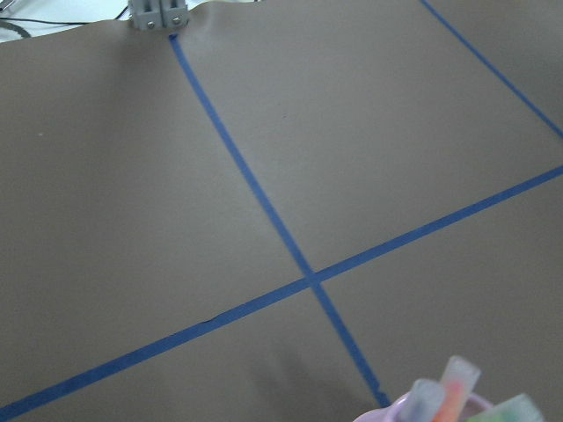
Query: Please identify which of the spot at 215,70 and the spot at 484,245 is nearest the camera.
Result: spot at 484,245
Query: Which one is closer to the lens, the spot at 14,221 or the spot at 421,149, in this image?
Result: spot at 14,221
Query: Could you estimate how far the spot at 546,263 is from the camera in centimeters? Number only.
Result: 41.1
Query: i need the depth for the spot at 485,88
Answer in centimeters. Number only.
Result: 54.4
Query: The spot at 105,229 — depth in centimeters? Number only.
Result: 36.5
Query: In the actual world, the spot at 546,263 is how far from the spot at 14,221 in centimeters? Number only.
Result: 50.6
